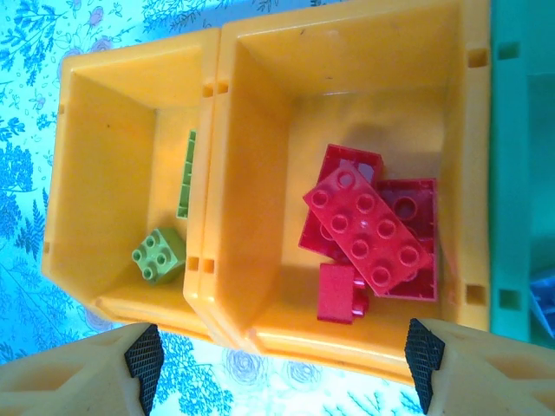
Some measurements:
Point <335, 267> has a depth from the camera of 18.4 cm.
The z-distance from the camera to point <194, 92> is 24.1 cm.
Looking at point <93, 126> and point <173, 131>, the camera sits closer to point <93, 126>.
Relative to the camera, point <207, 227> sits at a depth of 16.5 cm.
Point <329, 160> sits 19.8 cm from the camera.
